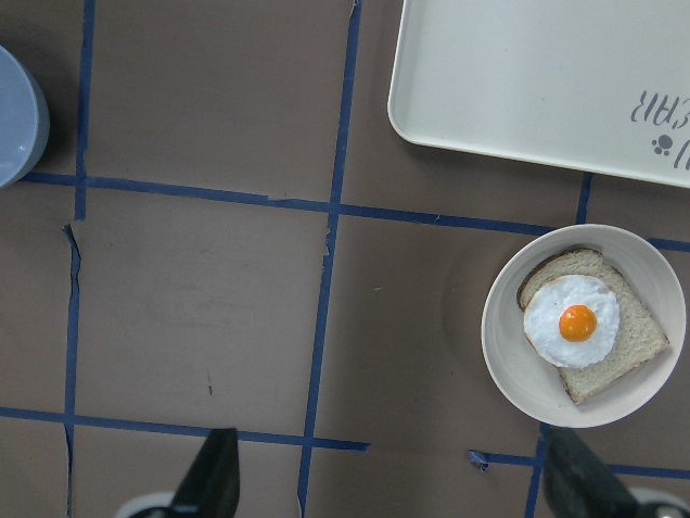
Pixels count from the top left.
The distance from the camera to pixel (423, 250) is 49.1 cm.
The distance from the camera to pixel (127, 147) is 47.4 cm.
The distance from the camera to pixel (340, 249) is 49.0 cm.
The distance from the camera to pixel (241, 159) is 47.7 cm.
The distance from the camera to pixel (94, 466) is 51.6 cm.
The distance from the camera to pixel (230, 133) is 47.4 cm.
